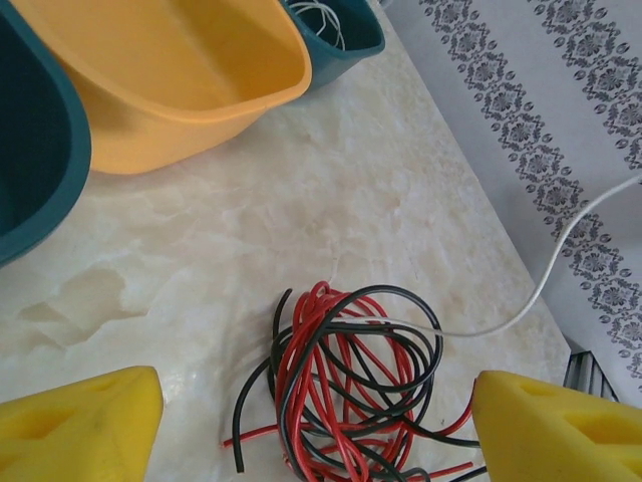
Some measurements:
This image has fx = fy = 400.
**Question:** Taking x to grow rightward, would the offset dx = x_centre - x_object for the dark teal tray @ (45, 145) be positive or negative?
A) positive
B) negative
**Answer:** A

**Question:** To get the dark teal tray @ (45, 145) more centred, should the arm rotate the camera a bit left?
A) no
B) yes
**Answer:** B

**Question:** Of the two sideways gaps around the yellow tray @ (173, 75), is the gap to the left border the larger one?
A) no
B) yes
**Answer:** A

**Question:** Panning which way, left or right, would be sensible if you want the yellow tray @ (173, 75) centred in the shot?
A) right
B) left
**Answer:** B

